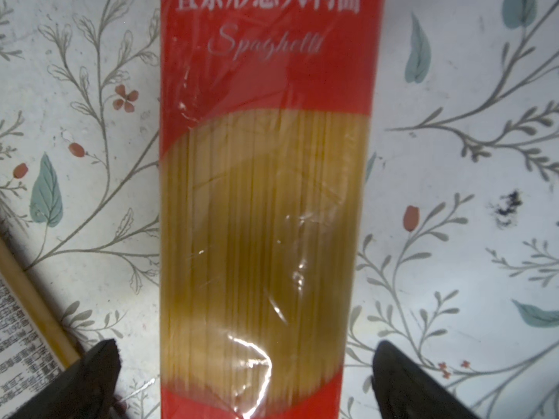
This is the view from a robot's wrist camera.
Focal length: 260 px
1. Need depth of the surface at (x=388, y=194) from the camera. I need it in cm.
It's roughly 13.0 centimetres from the lens.
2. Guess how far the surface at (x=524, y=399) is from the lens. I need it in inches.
Close to 5.9 inches.
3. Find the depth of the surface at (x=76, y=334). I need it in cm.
It's roughly 12.5 centimetres from the lens.
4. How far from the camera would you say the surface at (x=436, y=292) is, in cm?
The camera is 13.9 centimetres from the surface at (x=436, y=292).
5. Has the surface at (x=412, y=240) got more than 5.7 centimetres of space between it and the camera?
yes
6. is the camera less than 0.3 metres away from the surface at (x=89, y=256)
yes
